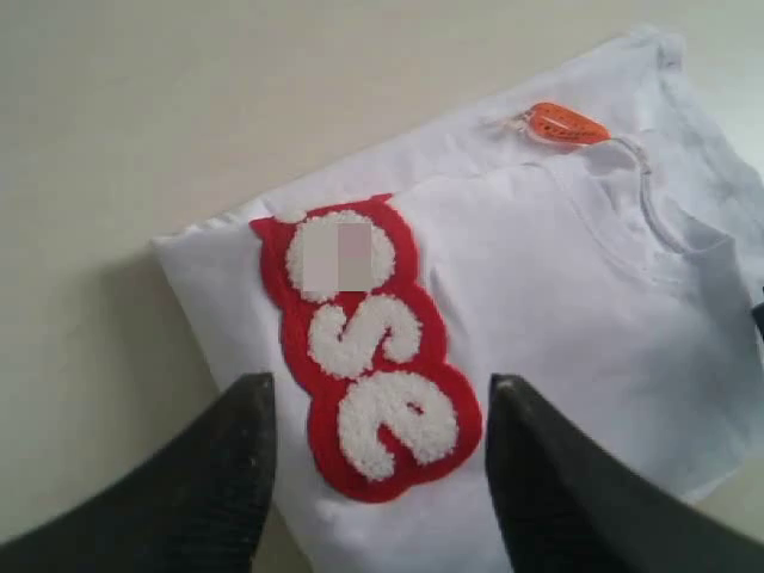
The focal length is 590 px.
Query: Could you tell me how far to the left or right the orange tag near 564,123 is from the fingers? Tell me briefly.
Result: It's 110 mm right.
Query: Depth reading at the orange tag near 564,123? Tell me briefly.
Result: It's about 358 mm away.
Query: How much farther forward along the gripper's pointing direction is the red logo near 364,347 than the fingertips? Tell me briefly.
Result: 115 mm ahead.
